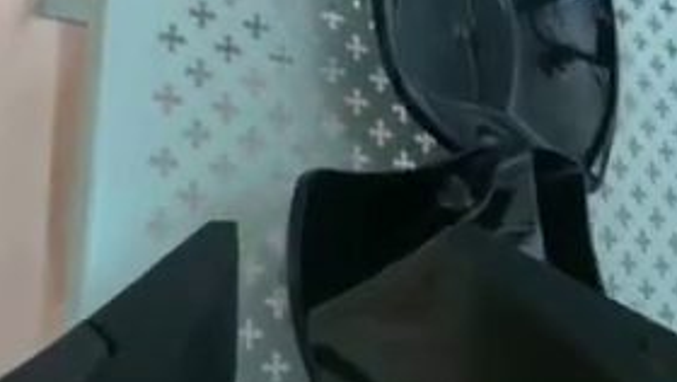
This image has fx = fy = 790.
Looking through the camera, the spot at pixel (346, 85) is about 8.7 inches away.
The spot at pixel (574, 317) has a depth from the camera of 3.1 inches.
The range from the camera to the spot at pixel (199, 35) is 7.8 inches.
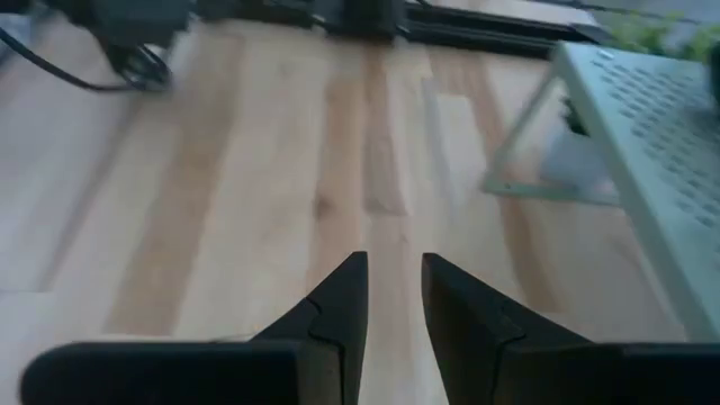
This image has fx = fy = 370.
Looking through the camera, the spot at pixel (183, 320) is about 10.0 inches away.
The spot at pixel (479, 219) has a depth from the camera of 13.4 inches.
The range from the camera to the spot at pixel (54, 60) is 15.4 inches.
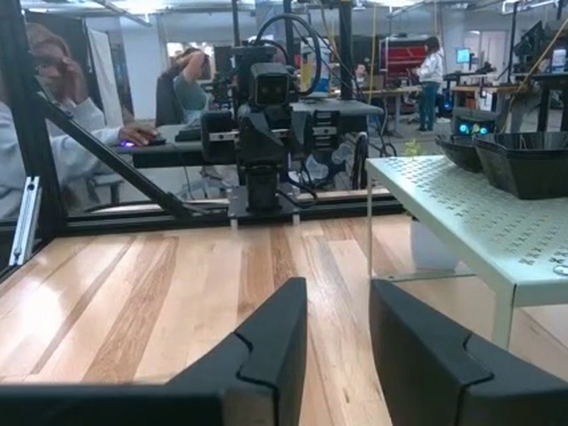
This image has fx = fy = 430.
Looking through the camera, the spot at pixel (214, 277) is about 22.4 inches away.
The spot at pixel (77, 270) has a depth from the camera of 24.2 inches.
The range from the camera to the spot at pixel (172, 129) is 59.7 inches.
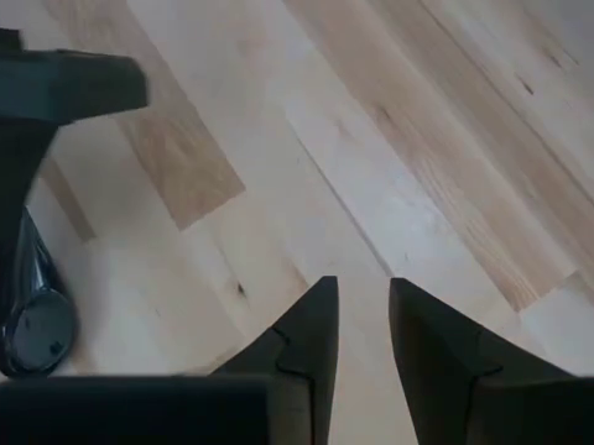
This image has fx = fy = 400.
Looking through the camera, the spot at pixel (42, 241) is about 9.6 inches away.
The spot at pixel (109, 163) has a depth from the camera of 10.3 inches.
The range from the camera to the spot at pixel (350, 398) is 8.5 inches.
